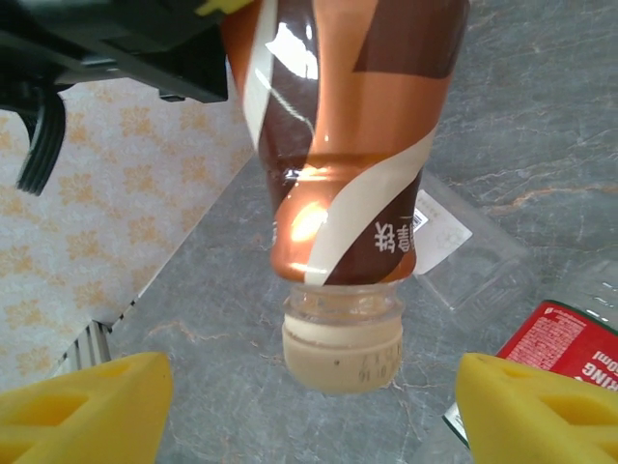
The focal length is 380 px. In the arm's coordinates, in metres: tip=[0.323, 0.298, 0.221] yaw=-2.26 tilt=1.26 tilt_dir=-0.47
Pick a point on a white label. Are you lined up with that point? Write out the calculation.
White label: at (454, 237)
Going straight down, the gripper lands at: (314, 370)
Offset right in the picture ≈ 0.011 m
Offset up in the picture ≈ 0.178 m
Picture right, in the arm's axes = (cos(yaw), sin(yaw)) = (cos(-2.26), sin(-2.26)) = (-0.636, -0.772)
Picture up, in the arm's axes = (-sin(yaw), cos(yaw)) = (0.772, -0.636)
Move = offset right · picture right + offset up · picture up = 0.011 · (-0.636, -0.772) + 0.178 · (0.772, -0.636) = (0.130, -0.122) m
Goal = tip + move = (0.323, 0.298) + (0.130, -0.122) = (0.453, 0.176) m
Distance to move = √(0.130² + (-0.122)²) = 0.178 m
Lined up (within 0.02 m)? 0.178 ≥ 0.02, so no
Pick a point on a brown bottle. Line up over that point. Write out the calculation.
Brown bottle: at (338, 145)
Going straight down, the gripper lands at: (314, 370)
Offset right in the picture ≈ 0.031 m
Offset up in the picture ≈ 0.029 m
Picture right, in the arm's axes = (cos(yaw), sin(yaw)) = (cos(-2.26), sin(-2.26)) = (-0.636, -0.772)
Picture up, in the arm's axes = (-sin(yaw), cos(yaw)) = (0.772, -0.636)
Move = offset right · picture right + offset up · picture up = 0.031 · (-0.636, -0.772) + 0.029 · (0.772, -0.636) = (0.003, -0.042) m
Goal = tip + move = (0.323, 0.298) + (0.003, -0.042) = (0.326, 0.256) m
Distance to move = √(0.003² + (-0.042)²) = 0.042 m
Already lined up (within 0.02 m)? 0.042 ≥ 0.02, so no
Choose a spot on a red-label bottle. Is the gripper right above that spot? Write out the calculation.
Red-label bottle: at (565, 353)
Going straight down, the gripper lands at: (314, 370)
Offset right in the picture ≈ 0.052 m
Offset up in the picture ≈ 0.042 m
Picture right, in the arm's axes = (cos(yaw), sin(yaw)) = (cos(-2.26), sin(-2.26)) = (-0.636, -0.772)
Picture up, in the arm's axes = (-sin(yaw), cos(yaw)) = (0.772, -0.636)
Move = offset right · picture right + offset up · picture up = 0.052 · (-0.636, -0.772) + 0.042 · (0.772, -0.636) = (-0.001, -0.067) m
Goal = tip + move = (0.323, 0.298) + (-0.001, -0.067) = (0.322, 0.231) m
Distance to move = √((-0.001)² + (-0.067)²) = 0.067 m
Lined up (within 0.02 m)? 0.067 ≥ 0.02, so no
